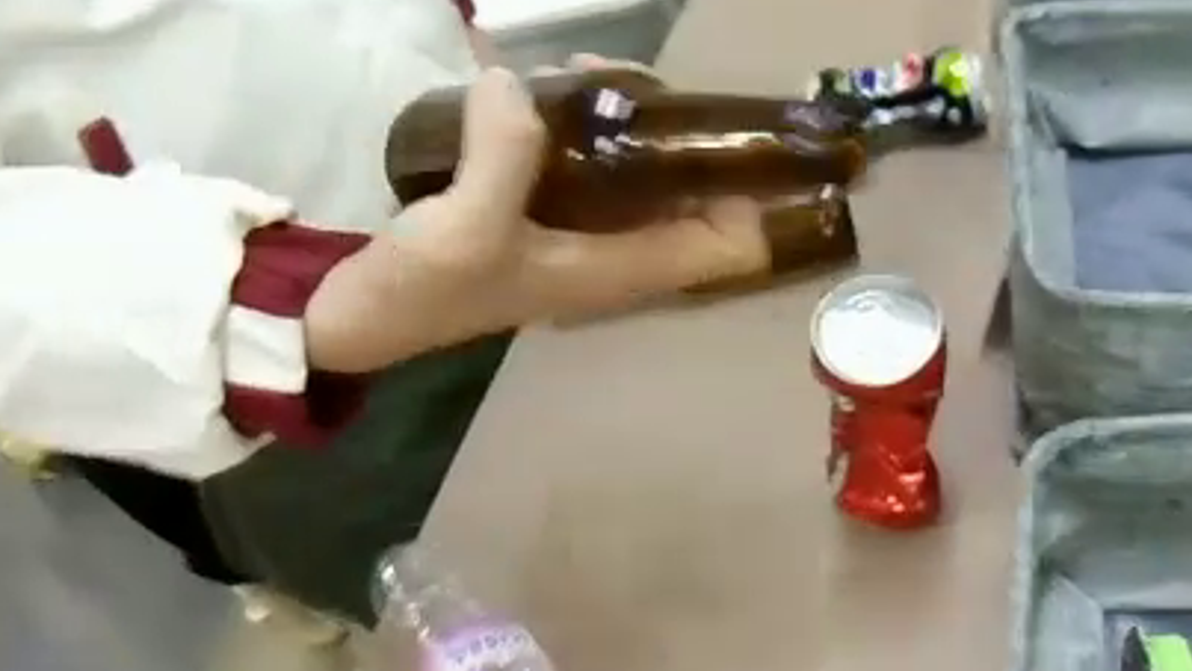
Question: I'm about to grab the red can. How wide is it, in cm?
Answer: 4.3 centimeters

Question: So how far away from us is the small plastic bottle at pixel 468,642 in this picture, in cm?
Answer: 44.7 centimeters

